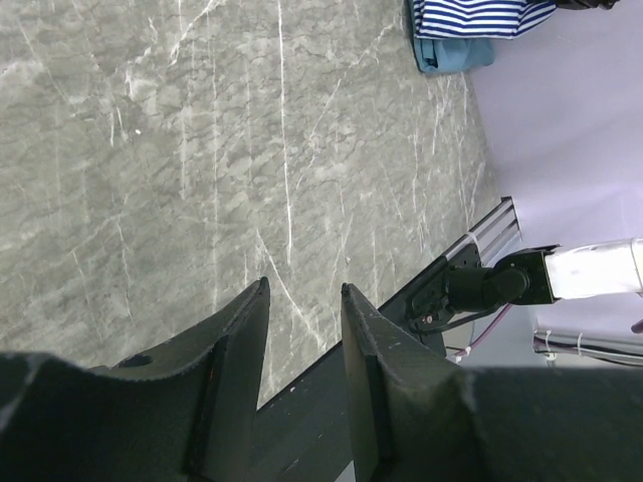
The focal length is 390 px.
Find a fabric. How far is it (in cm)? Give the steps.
Position in the image: (440, 19)
Opposite edges: (415, 19), (546, 19)
Size in the image = 546 - 415 = 131 px
True size ≈ 17.4 cm
Depth = focal length · true size / size in the image = 390 · 17.4 / 131 = 51.8 cm
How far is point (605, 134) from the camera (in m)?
0.613
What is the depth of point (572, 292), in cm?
43.1
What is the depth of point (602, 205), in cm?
65.6
